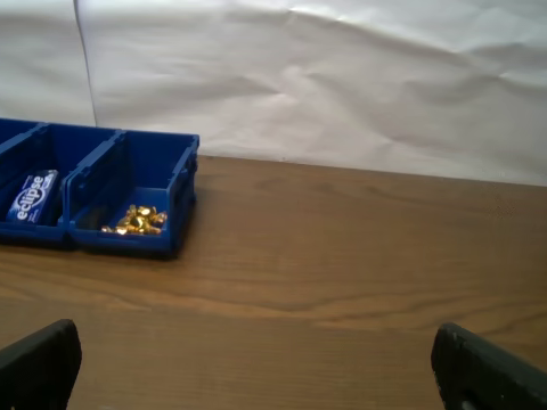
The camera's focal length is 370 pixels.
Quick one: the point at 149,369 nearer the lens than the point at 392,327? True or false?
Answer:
True
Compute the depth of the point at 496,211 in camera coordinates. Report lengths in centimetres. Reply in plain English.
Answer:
About 54.7 cm from the camera.
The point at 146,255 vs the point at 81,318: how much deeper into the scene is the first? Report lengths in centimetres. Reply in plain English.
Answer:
Around 7.8 cm deeper.
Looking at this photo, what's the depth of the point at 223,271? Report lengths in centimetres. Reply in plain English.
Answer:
Estimated at 37.3 cm.
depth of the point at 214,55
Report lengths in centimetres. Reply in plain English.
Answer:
Approximately 52.4 cm.
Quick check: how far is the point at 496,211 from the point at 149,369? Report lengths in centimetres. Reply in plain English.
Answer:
Best guess: 50.9 cm.
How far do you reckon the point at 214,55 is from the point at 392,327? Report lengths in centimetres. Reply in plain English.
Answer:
It comes to 41.8 cm.
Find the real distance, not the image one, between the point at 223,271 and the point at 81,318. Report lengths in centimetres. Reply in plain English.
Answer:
13.4 cm
